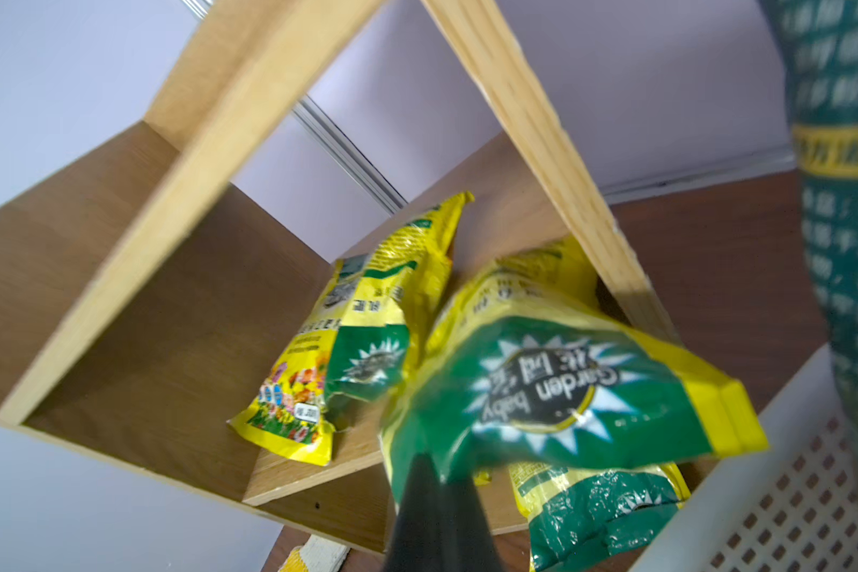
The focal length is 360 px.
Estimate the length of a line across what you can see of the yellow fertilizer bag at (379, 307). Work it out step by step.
Real size ≈ 19.5 cm
Endpoints: (282, 455), (455, 195)
Size in pixels = √((455 − 282)² + (455 − 195)²) = 312 px
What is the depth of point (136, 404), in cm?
24.3
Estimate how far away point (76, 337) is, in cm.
16.6
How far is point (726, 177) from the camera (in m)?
0.36
